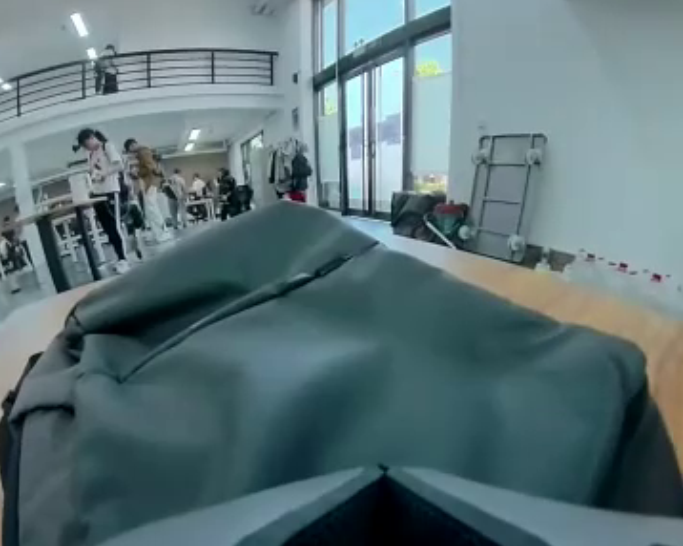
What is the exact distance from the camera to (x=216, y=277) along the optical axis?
0.672 ft

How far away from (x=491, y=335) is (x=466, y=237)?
8.680ft

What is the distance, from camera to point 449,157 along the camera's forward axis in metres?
2.721

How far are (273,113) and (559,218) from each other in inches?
213.36

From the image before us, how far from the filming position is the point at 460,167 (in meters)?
2.629

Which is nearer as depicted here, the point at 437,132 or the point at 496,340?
the point at 496,340

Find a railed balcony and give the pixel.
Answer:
(153, 69)

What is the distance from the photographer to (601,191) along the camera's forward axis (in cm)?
162.1

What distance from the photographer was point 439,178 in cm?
319.6

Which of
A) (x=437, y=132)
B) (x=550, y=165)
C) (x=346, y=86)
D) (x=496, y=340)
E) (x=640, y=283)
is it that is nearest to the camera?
(x=496, y=340)

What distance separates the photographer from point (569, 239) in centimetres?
187.6

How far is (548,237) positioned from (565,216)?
0.733ft

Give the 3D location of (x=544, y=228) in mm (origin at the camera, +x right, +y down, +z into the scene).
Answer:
(1650, -428, 2037)

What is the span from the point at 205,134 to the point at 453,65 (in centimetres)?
493.9

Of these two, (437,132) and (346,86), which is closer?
(437,132)

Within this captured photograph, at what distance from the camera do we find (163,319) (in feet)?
0.605

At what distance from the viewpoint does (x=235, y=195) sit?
18.767 ft

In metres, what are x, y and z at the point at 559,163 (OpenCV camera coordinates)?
(1.664, -0.935, 1.853)
